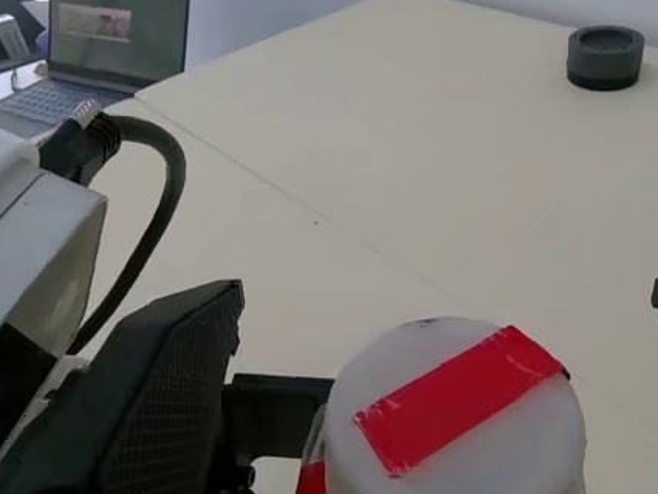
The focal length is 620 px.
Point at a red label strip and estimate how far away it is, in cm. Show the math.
Location: (423, 415)
Endpoints: (441, 365), (477, 425)
Span in the image = sqrt((477 - 441)**2 + (425 - 365)**2) = 70 px
Actual span ~ 1.0 cm
Distance from the camera = focal length * actual span / span in the image = 620 * 1.0 / 70 = 8.9 cm
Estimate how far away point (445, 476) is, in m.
0.079
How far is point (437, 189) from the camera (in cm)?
43.5
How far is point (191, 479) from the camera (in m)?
0.074
